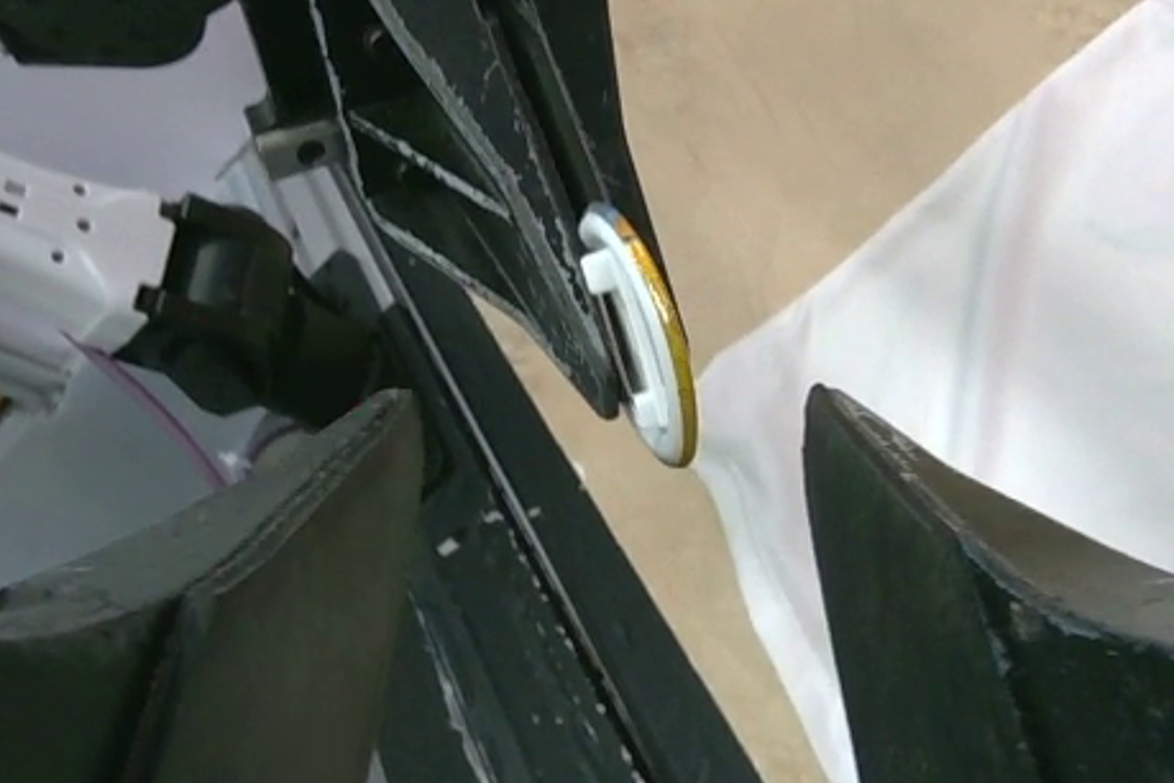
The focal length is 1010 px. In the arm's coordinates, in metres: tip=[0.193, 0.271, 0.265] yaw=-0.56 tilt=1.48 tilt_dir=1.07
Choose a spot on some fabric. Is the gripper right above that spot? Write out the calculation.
Fabric: pixel (1139, 313)
Spot straight below the gripper: (1045, 698)
Gap right in the picture ≈ 0.061 m
Gap up in the picture ≈ 0.121 m
Picture right, in the arm's axes = (cos(yaw), sin(yaw)) = (cos(-0.56), sin(-0.56)) = (0.847, -0.531)
Picture up, in the arm's axes = (-sin(yaw), cos(yaw)) = (0.531, 0.847)
Move = gap right · picture right + gap up · picture up = 0.061 · (0.847, -0.531) + 0.121 · (0.531, 0.847) = (0.116, 0.070) m
New position = tip + move = (0.193, 0.271) + (0.116, 0.070) = (0.309, 0.341) m
Length of the move = √(0.116² + 0.070²) = 0.135 m
Lined up (within 0.02 m)? 0.135 ≥ 0.02, so no
